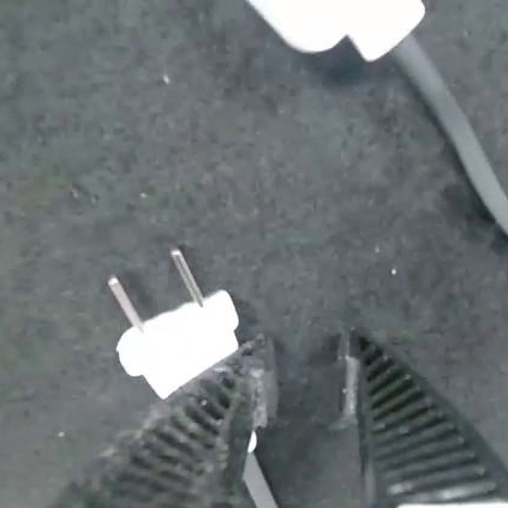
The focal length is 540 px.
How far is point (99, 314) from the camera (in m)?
0.109
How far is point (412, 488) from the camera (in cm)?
8.4
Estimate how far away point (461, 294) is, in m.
0.126
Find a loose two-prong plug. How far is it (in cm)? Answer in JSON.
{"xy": [174, 340], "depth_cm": 11.5}
